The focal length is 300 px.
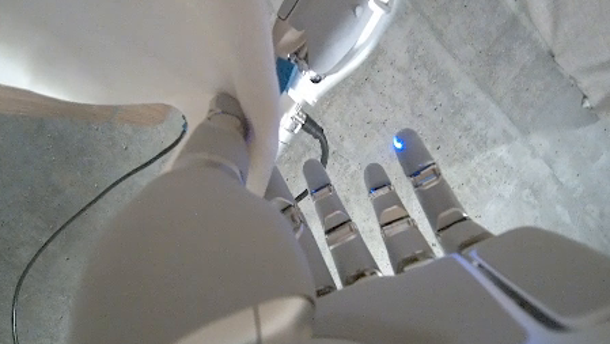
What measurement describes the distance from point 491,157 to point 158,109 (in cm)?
81.2

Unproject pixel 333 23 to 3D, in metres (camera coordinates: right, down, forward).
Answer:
(0.018, -0.083, 0.196)

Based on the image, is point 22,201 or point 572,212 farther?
point 572,212

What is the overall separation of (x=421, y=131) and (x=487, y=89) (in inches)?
7.71

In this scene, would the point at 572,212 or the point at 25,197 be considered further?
the point at 572,212

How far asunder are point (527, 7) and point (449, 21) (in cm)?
18.1

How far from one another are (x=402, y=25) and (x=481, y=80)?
0.244m

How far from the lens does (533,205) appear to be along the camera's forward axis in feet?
2.725

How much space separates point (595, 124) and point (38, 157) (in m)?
1.397

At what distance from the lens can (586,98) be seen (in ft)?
2.672

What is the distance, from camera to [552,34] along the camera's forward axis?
749 millimetres

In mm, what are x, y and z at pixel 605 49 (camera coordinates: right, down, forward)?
(655, -242, 674)

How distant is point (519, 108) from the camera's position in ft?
2.630

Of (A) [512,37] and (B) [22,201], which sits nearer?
(B) [22,201]

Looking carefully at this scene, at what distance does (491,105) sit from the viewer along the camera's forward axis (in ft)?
2.598

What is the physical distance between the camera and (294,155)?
74.7cm

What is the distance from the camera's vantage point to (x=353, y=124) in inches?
29.75

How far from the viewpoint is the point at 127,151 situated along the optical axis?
2.300 ft

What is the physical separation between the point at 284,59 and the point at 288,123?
0.141 feet

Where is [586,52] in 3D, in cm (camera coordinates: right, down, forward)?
(65.0, -25.1, 71.4)

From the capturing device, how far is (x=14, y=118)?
66.7 centimetres
